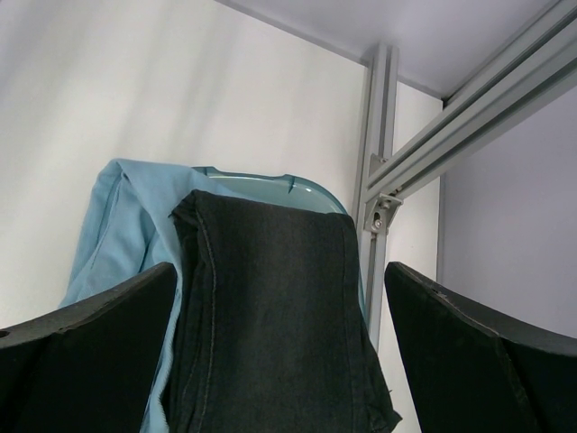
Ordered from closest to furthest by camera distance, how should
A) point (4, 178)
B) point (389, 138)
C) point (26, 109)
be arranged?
1. point (4, 178)
2. point (26, 109)
3. point (389, 138)

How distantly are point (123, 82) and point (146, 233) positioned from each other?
0.28 meters

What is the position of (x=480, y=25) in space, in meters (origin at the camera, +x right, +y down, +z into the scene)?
(0.310, -0.313, 0.564)

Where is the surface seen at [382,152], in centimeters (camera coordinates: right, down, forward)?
(14.1, -10.0, 52.9)

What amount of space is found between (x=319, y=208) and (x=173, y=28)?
1.206 ft

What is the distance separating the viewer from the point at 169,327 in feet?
0.92

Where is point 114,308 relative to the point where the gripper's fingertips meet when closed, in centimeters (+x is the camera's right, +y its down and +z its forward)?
(-4.3, 0.4, -5.4)

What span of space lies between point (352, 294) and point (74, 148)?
1.225 feet

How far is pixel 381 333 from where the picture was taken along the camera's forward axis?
477 mm

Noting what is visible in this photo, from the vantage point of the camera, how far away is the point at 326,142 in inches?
21.82

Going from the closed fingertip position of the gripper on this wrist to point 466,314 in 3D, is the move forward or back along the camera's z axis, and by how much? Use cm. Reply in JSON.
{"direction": "back", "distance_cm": 6.0}

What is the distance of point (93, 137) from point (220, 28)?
273 millimetres

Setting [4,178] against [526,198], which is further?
[526,198]

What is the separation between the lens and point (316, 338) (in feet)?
1.10

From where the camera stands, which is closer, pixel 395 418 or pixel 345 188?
pixel 395 418

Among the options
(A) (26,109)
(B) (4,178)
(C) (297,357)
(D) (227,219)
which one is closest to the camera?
(D) (227,219)

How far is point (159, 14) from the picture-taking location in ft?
1.75

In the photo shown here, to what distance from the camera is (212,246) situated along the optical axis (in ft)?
0.85

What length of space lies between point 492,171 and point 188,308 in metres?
0.50

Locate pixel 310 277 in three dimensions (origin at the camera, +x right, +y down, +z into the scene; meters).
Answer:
(0.021, 0.055, 0.336)

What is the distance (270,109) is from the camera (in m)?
0.54

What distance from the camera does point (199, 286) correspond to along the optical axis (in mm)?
267

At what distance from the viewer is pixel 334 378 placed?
328mm

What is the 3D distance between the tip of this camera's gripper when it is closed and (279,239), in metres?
0.16

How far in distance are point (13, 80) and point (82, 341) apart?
1.647 ft

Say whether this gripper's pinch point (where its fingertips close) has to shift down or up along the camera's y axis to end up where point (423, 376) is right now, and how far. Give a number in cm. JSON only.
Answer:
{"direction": "down", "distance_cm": 2.8}

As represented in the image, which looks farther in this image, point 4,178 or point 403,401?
point 403,401
